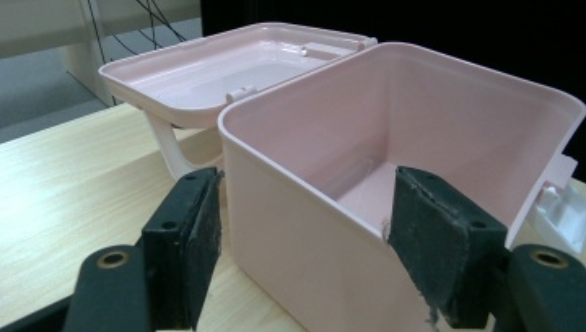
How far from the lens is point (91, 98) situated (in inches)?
63.93

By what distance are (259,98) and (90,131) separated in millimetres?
271

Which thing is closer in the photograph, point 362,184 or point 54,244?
point 54,244

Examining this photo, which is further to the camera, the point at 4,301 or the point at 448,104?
the point at 448,104

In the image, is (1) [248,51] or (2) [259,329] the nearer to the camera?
(2) [259,329]

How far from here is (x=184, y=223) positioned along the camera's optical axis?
72mm

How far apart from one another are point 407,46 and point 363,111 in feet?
0.221

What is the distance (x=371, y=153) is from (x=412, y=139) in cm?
4.4

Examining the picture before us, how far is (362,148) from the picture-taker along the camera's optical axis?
366 mm

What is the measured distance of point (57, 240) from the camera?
0.906ft

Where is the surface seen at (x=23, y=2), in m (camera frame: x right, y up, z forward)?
(-0.936, 0.569, 1.181)

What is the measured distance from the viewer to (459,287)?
0.248ft

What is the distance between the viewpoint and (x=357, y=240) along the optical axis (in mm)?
154

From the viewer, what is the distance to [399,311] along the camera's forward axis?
159 millimetres

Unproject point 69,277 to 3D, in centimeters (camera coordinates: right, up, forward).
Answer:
(-16.5, -8.2, 25.1)

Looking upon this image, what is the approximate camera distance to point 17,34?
1213mm

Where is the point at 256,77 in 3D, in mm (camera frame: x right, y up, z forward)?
(-37, 89, 354)

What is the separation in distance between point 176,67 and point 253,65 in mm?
82

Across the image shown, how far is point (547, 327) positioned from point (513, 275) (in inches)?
0.56

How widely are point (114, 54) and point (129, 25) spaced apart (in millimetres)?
531

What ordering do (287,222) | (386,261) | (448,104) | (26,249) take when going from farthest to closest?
(448,104), (26,249), (287,222), (386,261)

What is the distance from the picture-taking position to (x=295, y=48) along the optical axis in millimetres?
397

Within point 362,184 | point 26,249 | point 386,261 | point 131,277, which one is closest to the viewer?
point 131,277
